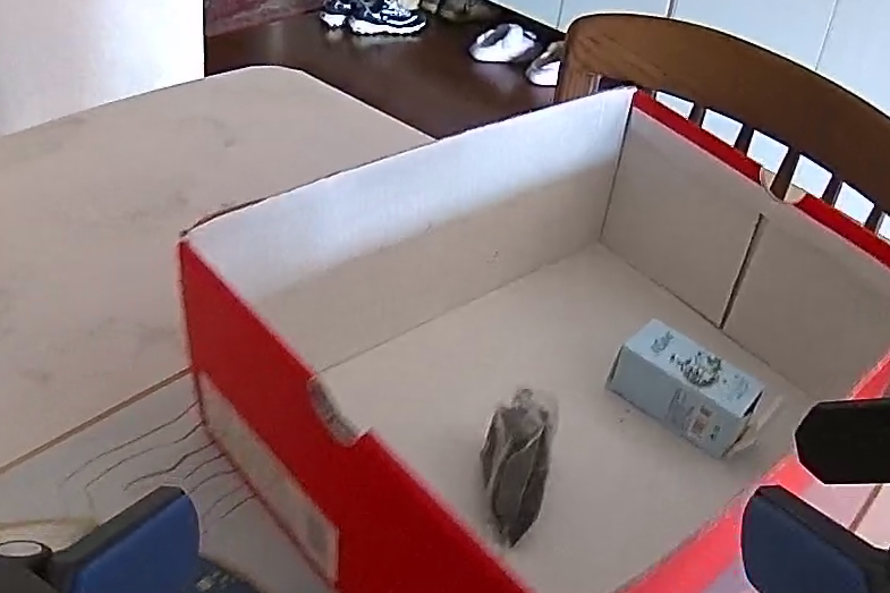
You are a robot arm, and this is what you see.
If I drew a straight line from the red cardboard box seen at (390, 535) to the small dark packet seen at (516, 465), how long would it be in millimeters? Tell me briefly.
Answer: Around 95 millimeters.
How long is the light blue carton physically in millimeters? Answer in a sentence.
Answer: It comes to about 76 millimeters.
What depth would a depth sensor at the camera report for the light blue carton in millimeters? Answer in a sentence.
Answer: I'd estimate 398 millimeters.
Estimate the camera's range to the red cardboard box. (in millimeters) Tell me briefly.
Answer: 262 millimeters from the camera.
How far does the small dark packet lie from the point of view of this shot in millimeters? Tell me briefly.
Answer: Close to 345 millimeters.
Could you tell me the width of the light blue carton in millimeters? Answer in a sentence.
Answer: I'd say 44 millimeters.
